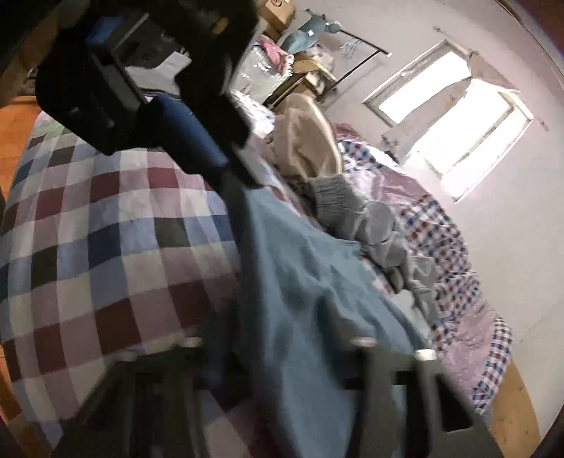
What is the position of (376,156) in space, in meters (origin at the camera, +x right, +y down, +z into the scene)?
(0.446, -0.401, 0.860)

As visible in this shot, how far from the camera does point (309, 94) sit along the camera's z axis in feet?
3.889

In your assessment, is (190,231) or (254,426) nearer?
(254,426)

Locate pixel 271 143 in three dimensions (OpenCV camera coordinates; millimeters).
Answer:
(-11, -187, 369)

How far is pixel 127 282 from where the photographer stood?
0.304 ft

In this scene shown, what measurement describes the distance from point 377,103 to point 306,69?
58.6 cm

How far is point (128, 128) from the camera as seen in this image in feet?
0.257

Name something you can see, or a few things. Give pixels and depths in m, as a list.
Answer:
- checked bed (106, 247): 0.096 m

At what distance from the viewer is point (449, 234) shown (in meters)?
0.727

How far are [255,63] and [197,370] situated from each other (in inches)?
51.74

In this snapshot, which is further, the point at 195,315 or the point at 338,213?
the point at 338,213

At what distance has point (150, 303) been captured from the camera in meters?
0.093

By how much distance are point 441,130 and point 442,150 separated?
150mm

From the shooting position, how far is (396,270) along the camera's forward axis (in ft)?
1.584

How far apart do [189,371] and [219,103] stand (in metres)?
0.109

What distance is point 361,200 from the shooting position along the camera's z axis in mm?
342

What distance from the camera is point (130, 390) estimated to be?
51 millimetres

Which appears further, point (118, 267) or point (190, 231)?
point (190, 231)
